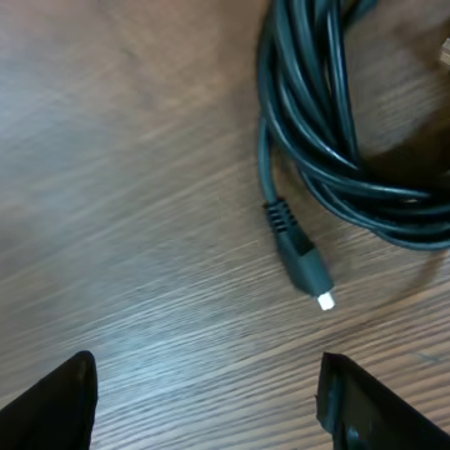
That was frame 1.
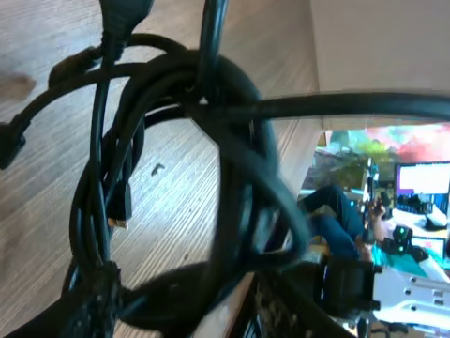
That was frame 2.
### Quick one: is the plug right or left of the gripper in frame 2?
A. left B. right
A.

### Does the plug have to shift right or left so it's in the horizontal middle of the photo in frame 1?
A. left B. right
A.

